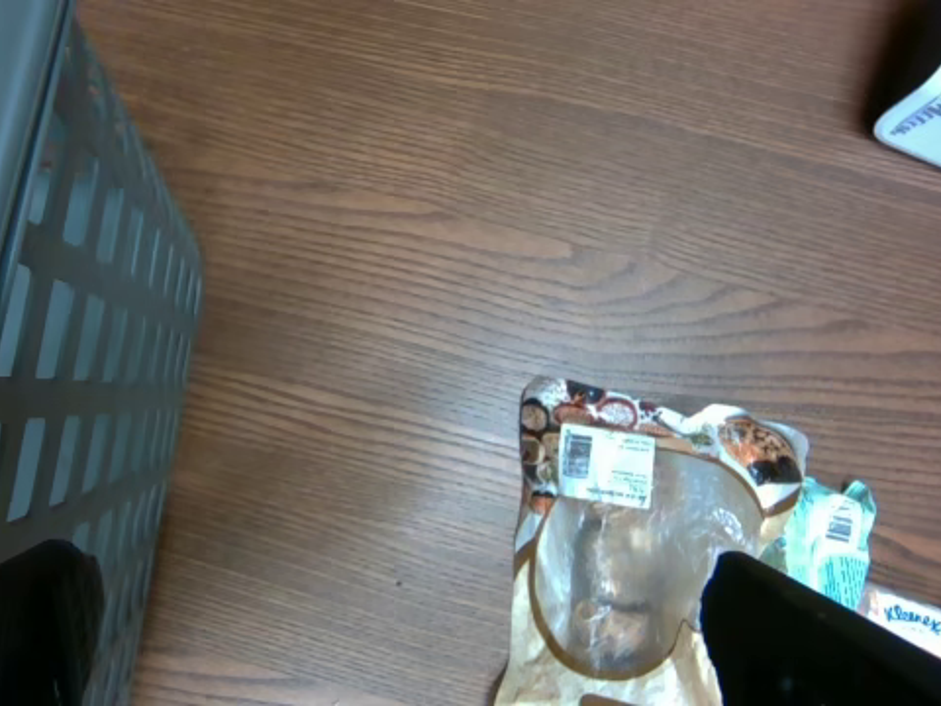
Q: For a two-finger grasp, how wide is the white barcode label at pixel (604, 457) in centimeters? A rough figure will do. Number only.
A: 5
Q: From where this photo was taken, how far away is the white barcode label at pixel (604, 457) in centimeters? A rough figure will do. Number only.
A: 34
